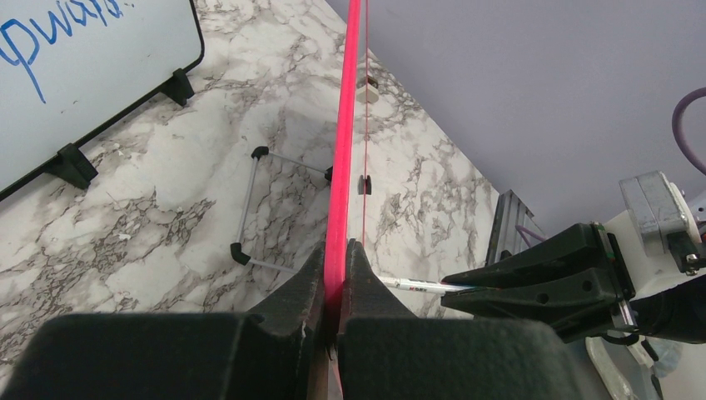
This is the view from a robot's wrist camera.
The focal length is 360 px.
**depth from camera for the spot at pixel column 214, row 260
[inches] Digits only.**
13.7

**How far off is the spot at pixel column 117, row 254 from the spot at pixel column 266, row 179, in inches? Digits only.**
7.0

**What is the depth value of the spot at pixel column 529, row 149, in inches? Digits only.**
31.1

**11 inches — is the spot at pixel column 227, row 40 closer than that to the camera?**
no

